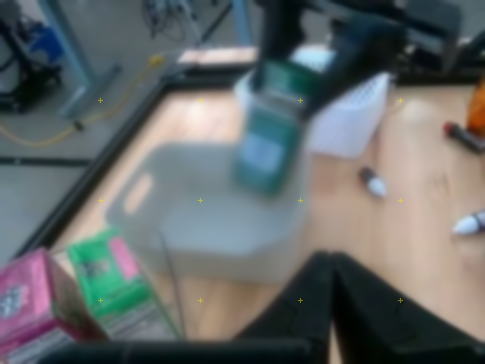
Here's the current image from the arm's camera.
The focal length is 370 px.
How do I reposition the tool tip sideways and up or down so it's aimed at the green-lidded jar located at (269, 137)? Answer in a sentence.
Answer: The horizontal and vertical correction to target the green-lidded jar located at (269, 137) is 3.1 cm to the left and 1.1 cm up.
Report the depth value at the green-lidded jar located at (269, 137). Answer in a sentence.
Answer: In this image, the depth of the green-lidded jar located at (269, 137) is roughly 26.9 cm.
